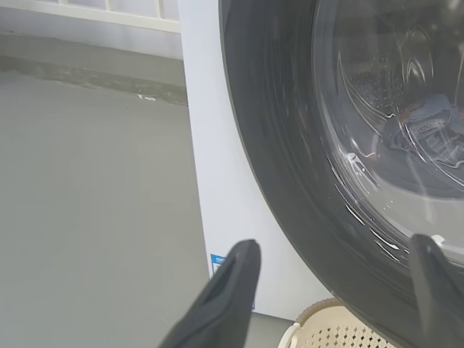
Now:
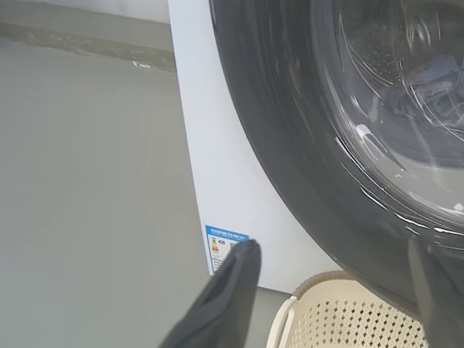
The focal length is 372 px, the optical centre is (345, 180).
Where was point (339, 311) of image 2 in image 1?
[340, 337]
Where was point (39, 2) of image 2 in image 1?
[48, 38]
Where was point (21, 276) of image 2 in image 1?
[29, 305]
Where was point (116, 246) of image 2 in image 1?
[122, 275]
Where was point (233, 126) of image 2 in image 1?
[240, 161]
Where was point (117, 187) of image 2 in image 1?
[122, 217]
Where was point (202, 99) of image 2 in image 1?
[211, 135]
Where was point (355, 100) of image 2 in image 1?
[352, 137]
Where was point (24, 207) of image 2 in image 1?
[32, 237]
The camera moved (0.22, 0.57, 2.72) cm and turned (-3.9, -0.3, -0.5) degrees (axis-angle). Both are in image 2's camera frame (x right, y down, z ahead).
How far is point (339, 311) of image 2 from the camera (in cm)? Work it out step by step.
Same point in image 1: (340, 337)
Lens distortion: small
With the camera's turn undone = (340, 337) rotated by (3.9, 0.3, 0.5) degrees = (341, 308)
Shift in y = 308 - 311 = -3 px, too small to triangulate
Depth by eye ≈ 49.5 cm
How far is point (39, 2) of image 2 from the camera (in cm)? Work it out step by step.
Same point in image 1: (48, 38)
Lens distortion: too large to triangulate
Depth by eye ≈ 116.3 cm
